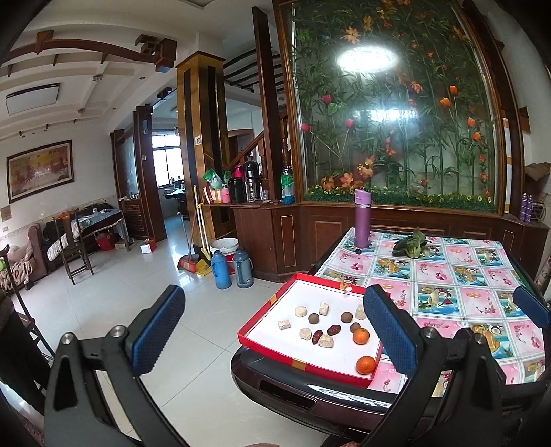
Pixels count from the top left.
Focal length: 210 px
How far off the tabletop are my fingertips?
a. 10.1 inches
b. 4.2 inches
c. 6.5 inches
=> a
